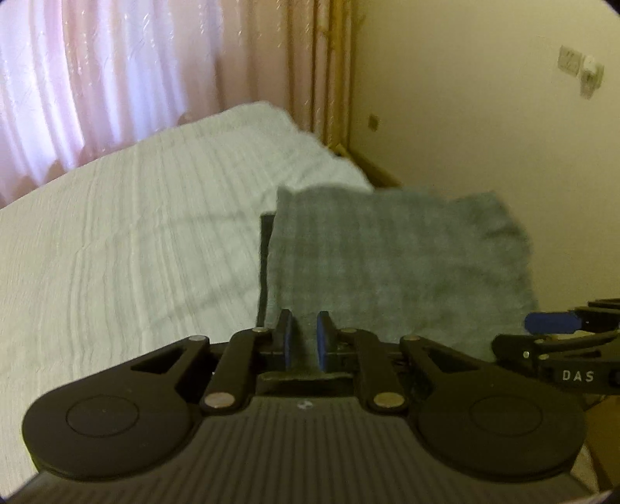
Locate a white ribbed cover and estimate the distance from the camera (millimeters). -> (x=127, y=241), 450 millimetres
What is the distance between the camera and the cream wall @ (x=483, y=116)? Reply in plain English. -> I'd estimate 825 millimetres.
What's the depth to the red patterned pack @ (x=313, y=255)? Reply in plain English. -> This image doesn't seem to have a red patterned pack in it.
Which is nearer to us in this shot, point (x=473, y=285) or point (x=358, y=462)? Reply in plain English. -> Looks like point (x=358, y=462).
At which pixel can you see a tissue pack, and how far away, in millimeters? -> There isn't a tissue pack in this view.
Do you think point (x=295, y=207) or point (x=118, y=63) is closer to the camera? Reply in plain English. -> Point (x=295, y=207) is closest.
